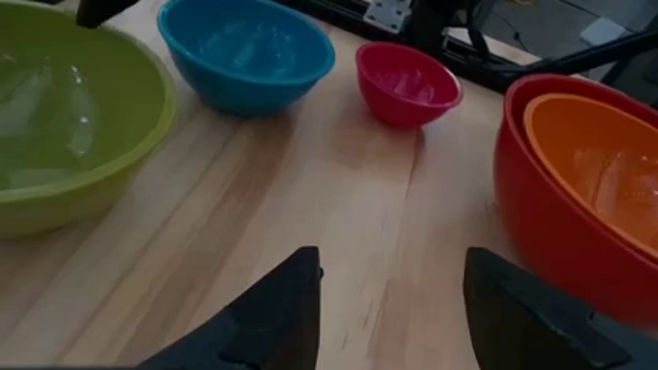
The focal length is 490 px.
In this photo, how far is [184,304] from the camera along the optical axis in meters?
0.31

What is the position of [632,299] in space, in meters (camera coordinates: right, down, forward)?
(0.199, 0.075, 0.307)

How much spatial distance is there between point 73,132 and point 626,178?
18.35 inches

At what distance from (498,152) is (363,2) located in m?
0.41

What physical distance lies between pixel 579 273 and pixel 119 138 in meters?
0.33

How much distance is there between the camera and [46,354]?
0.27 meters

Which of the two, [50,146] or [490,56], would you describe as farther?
[490,56]

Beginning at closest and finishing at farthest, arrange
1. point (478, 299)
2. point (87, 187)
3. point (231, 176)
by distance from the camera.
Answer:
point (478, 299), point (87, 187), point (231, 176)

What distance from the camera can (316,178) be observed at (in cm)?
42.5

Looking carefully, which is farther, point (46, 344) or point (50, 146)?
point (50, 146)

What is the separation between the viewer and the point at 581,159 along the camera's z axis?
44.6cm

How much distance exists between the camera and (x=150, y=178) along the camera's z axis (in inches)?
14.75

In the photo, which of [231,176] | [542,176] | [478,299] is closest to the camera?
[478,299]

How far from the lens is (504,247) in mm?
425

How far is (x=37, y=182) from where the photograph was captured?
330mm

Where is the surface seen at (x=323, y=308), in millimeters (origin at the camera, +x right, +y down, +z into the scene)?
(-3, 84, 333)

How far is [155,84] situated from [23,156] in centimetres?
10.1

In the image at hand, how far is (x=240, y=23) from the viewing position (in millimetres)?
491

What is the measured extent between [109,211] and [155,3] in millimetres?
310

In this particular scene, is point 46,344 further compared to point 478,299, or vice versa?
point 46,344

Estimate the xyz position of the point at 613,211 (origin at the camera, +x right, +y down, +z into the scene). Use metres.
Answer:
(0.259, 0.024, 0.430)

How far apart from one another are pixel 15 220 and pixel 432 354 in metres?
0.26

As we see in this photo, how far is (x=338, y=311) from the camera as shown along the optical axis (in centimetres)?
33.4
